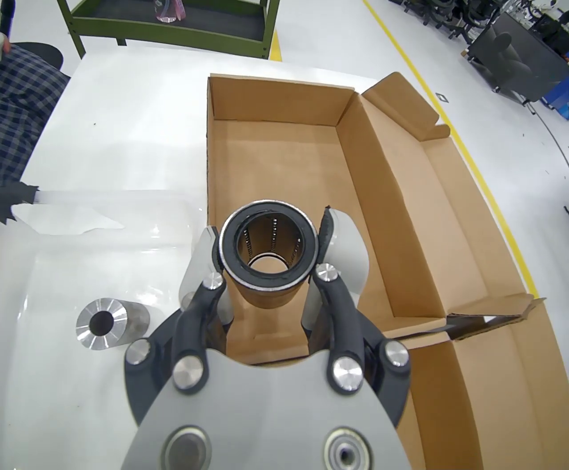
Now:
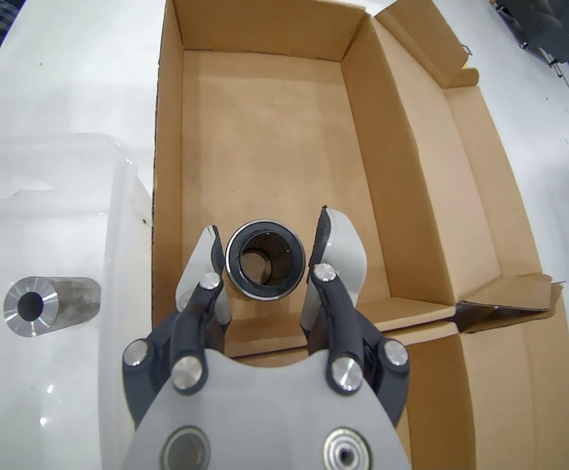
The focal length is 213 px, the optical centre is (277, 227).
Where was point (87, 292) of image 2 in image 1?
[141, 313]
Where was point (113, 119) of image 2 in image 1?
[159, 174]
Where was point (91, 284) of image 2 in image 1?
[142, 308]
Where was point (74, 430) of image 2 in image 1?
[114, 447]
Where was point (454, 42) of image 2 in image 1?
[425, 106]
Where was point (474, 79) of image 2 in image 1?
[446, 132]
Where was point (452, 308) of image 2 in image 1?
[443, 319]
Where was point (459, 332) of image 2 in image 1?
[451, 339]
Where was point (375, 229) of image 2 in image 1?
[374, 259]
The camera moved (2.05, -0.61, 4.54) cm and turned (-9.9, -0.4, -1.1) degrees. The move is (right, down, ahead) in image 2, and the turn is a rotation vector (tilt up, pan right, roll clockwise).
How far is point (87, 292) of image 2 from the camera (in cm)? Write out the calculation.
Match in image 1: (141, 313)
Lens distortion: too large to triangulate
Depth by eye ≈ 15.3 cm
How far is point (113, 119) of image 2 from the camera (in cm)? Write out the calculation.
Match in image 1: (159, 174)
Lens distortion: too large to triangulate
Depth by eye ≈ 20.9 cm
